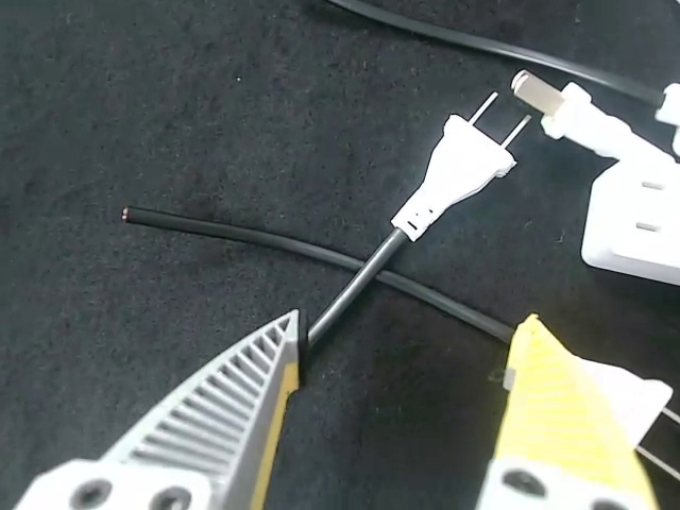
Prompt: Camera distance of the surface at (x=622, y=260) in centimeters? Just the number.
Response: 13

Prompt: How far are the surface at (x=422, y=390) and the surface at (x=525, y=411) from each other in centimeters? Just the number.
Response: 5

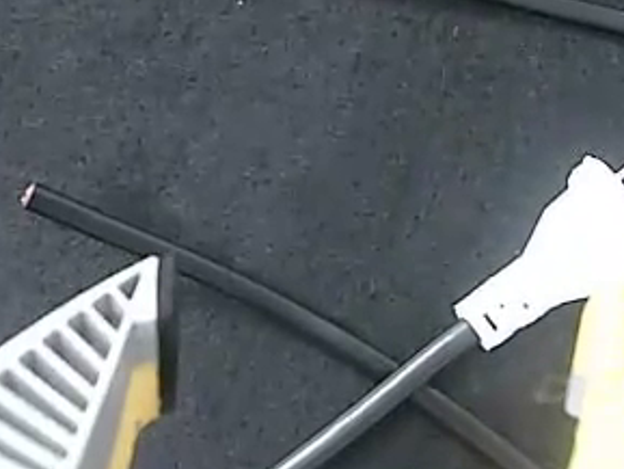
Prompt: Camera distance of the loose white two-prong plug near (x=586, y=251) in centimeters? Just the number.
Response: 18

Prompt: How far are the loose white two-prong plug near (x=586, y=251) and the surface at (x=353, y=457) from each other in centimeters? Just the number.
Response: 6

